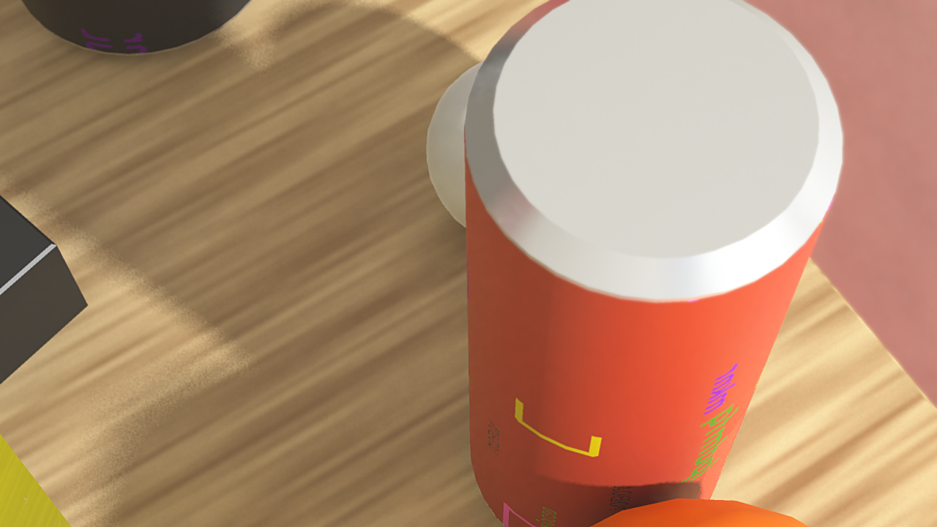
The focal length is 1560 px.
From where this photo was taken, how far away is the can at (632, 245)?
206 mm
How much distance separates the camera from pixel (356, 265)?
356 mm
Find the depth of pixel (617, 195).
210 mm
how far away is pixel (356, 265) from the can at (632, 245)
157 mm
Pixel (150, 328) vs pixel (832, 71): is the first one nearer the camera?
yep
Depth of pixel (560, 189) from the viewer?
210 mm
